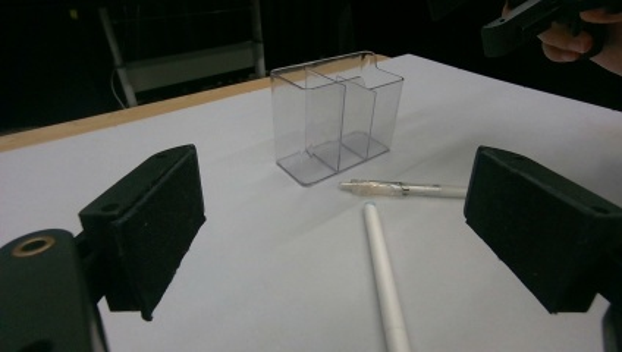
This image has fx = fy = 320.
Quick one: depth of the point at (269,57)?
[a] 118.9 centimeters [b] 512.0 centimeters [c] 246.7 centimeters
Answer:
c
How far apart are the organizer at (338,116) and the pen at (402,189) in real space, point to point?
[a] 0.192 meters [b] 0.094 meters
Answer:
b
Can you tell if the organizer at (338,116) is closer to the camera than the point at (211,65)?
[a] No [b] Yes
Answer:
b
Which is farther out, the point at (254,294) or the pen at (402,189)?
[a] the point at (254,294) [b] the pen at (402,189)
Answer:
b
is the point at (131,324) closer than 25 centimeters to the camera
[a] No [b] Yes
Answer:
b
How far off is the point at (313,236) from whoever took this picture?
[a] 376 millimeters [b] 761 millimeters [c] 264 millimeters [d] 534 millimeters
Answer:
c
